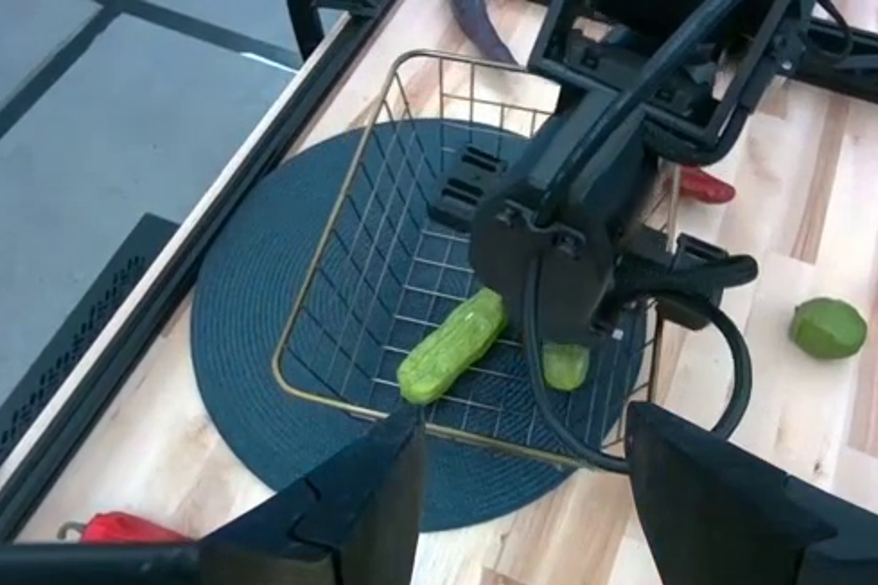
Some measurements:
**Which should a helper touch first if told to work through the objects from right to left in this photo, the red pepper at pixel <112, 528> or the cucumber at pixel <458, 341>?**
The cucumber.

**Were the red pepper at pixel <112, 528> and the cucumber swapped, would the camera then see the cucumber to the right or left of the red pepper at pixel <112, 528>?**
Left.

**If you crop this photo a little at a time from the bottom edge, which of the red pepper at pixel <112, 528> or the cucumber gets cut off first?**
The red pepper.

